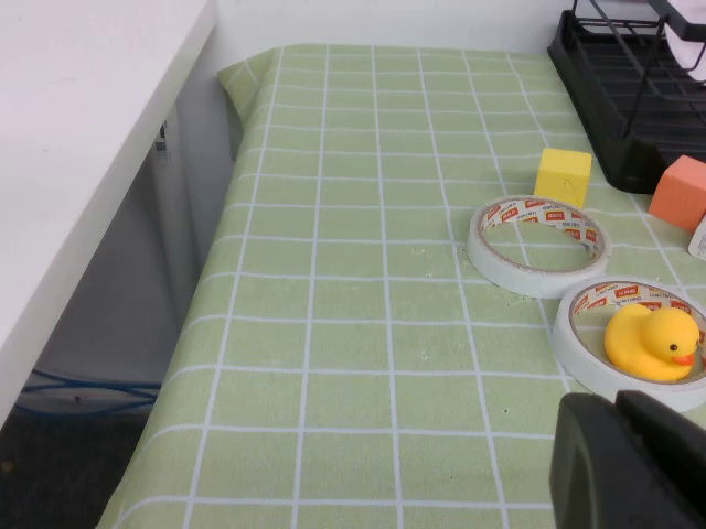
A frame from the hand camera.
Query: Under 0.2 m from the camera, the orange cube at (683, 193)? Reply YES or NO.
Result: NO
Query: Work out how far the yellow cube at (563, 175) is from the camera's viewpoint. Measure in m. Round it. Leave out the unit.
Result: 0.48
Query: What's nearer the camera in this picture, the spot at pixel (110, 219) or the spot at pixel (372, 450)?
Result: spot at pixel (372, 450)
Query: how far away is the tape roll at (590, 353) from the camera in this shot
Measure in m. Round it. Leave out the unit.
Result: 0.37
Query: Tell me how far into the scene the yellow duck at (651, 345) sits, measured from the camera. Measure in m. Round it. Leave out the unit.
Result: 0.36
